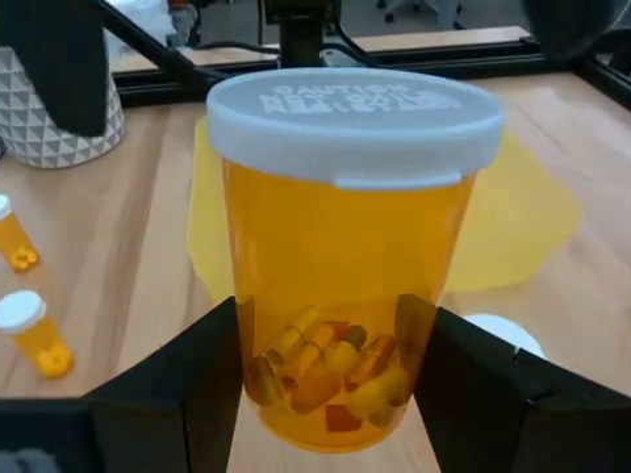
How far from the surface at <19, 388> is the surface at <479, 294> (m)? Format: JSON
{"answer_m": 0.316}
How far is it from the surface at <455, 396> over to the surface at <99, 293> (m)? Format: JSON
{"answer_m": 0.298}
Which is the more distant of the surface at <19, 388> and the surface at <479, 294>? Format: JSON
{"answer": "surface at <479, 294>"}
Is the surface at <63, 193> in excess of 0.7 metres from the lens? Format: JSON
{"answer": false}
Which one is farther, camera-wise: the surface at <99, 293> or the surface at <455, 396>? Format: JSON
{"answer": "surface at <99, 293>"}
